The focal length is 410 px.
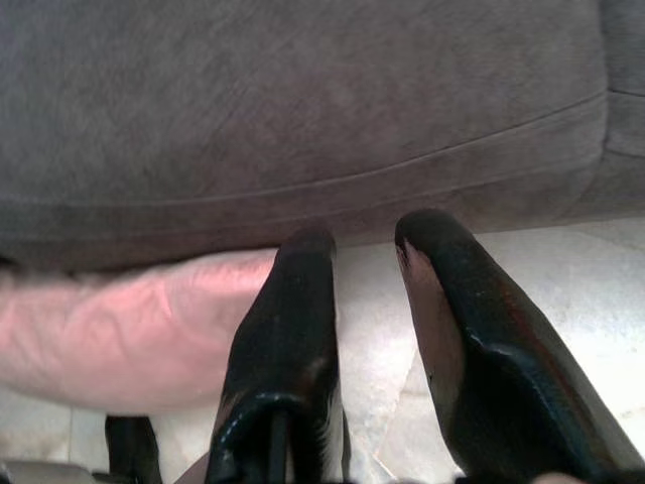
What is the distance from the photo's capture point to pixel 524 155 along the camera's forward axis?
29.4cm

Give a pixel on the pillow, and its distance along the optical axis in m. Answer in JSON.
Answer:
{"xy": [132, 324], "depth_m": 0.378}

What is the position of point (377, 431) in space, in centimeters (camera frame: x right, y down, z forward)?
(8.4, 29.4, 59.9)

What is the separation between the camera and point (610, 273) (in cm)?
60.7

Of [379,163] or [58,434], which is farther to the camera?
[58,434]

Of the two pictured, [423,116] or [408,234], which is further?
[423,116]

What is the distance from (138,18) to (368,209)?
0.215m

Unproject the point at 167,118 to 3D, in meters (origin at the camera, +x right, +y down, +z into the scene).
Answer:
(-0.103, -0.077, 0.274)

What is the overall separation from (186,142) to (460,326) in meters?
0.258

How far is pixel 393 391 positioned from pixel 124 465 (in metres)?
0.406

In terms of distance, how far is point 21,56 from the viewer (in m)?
0.282

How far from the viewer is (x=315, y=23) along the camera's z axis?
0.851ft

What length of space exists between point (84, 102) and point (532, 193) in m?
0.348

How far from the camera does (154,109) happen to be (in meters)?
0.274

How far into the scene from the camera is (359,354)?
623 millimetres

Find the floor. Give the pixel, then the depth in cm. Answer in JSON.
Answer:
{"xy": [576, 292], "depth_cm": 60.6}

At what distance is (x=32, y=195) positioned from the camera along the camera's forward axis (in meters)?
0.301

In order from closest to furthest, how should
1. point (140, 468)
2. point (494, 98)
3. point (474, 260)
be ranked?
point (474, 260)
point (494, 98)
point (140, 468)

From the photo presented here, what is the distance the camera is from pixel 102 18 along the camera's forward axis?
0.275m
